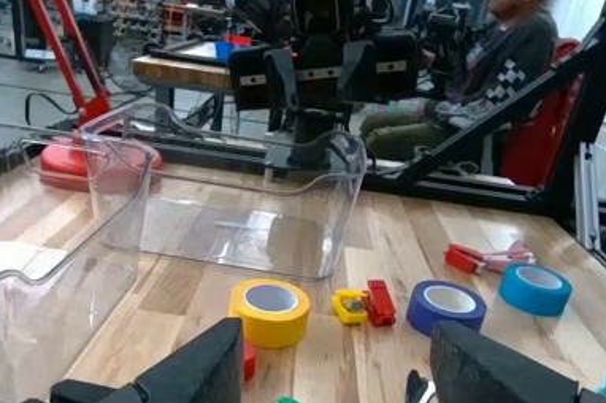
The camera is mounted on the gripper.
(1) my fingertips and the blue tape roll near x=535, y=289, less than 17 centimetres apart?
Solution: no
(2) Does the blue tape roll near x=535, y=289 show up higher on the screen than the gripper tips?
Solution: yes
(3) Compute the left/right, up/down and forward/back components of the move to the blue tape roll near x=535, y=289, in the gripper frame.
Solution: right by 20.0 centimetres, down by 11.9 centimetres and forward by 31.8 centimetres
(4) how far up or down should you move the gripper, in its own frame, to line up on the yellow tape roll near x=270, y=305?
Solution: down by 10.5 centimetres
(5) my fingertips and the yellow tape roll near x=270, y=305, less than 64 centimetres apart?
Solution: yes
